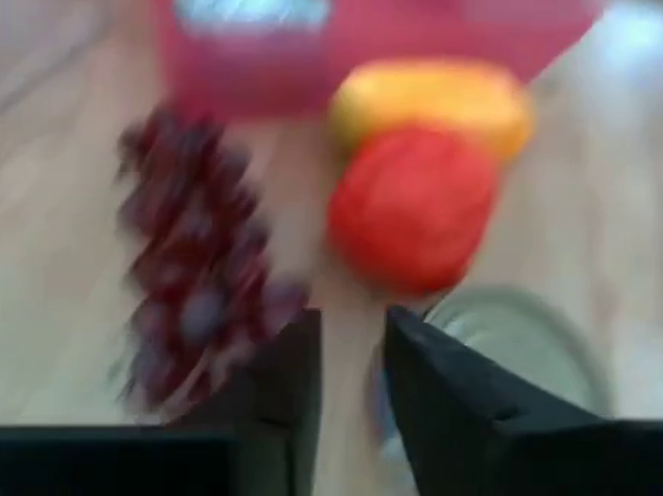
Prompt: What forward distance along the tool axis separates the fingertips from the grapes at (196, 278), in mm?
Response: 52

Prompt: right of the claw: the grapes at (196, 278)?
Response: no

